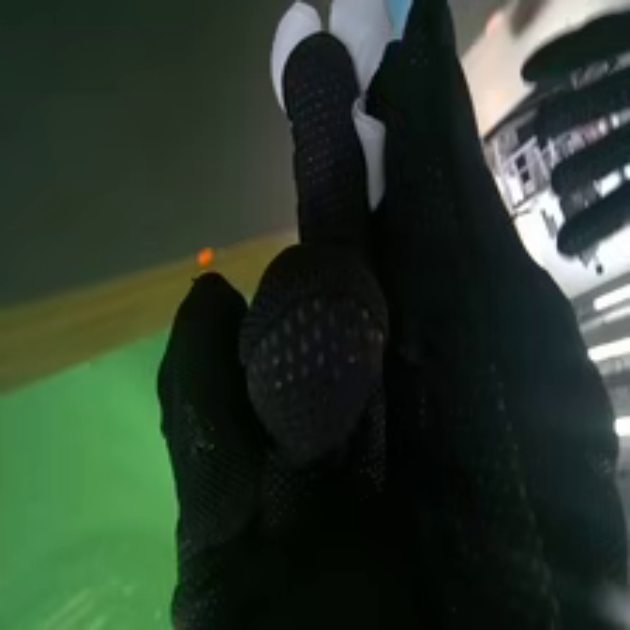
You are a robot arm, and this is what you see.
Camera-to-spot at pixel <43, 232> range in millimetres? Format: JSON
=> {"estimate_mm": 182}
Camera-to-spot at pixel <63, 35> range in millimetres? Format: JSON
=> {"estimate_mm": 128}
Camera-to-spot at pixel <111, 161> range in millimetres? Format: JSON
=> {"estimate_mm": 178}
